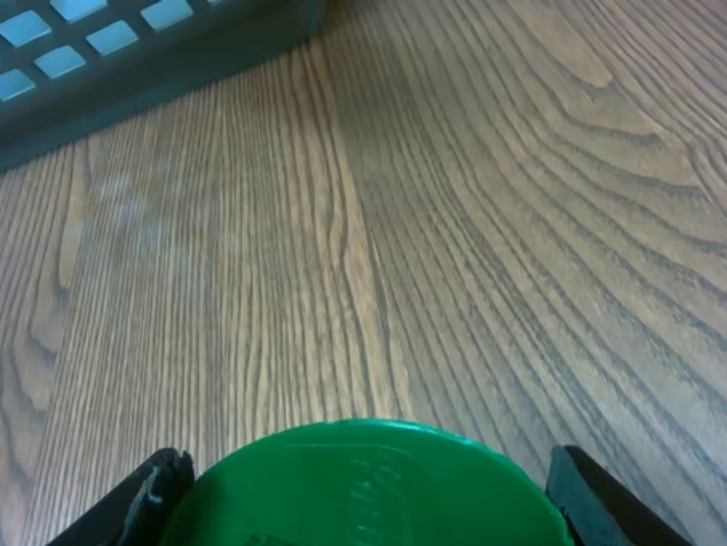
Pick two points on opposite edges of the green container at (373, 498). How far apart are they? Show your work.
Physical span: about 5.5 cm
Edge pixels: (185, 499), (546, 499)
Span in pixels = 546 - 185 = 361 px
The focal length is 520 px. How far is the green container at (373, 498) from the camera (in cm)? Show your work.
Distance = focal length * physical span / span in pixels = 520 * 5.5 / 361 = 7.9 cm
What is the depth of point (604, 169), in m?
0.202
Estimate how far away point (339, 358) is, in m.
0.196
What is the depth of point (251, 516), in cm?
7.6
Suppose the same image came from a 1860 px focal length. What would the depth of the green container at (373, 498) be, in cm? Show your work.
Distance = focal length * physical span / span in pixels = 1860 * 5.5 / 361 = 28.3 cm
